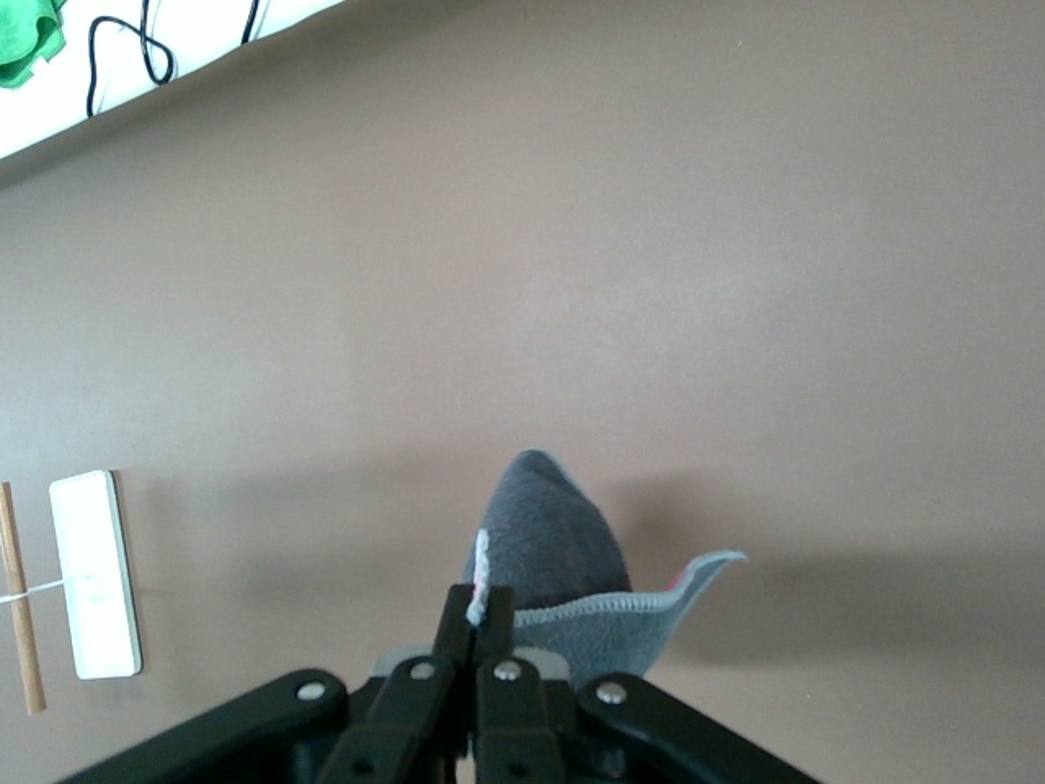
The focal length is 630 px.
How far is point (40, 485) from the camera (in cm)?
80.0
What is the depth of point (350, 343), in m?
0.604
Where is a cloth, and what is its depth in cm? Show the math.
Position in the image: (552, 547)
Endpoints: (482, 529), (676, 628)
Apparent size = sqrt((676 - 482)^2 + (628 - 529)^2) = 218 px
Physical size ≈ 7.3 cm
Depth = focal length * physical size / apparent size = 630 * 7.3 / 218 = 21.1 cm
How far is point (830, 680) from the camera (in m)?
0.443
